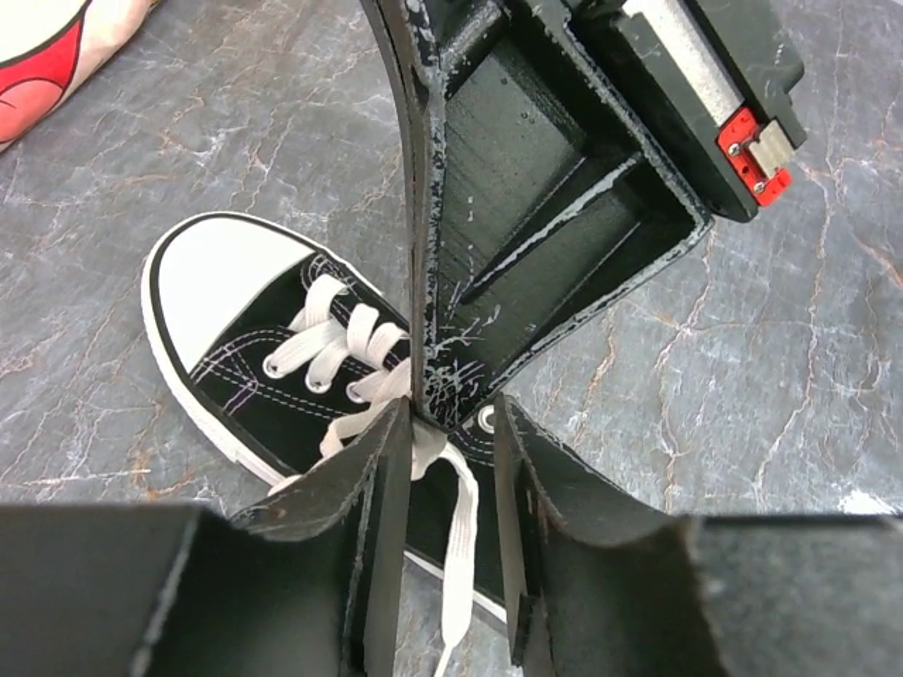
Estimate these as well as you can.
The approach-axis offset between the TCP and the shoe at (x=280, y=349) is 0.048 meters.
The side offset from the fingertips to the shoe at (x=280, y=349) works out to 0.065 meters to the left.
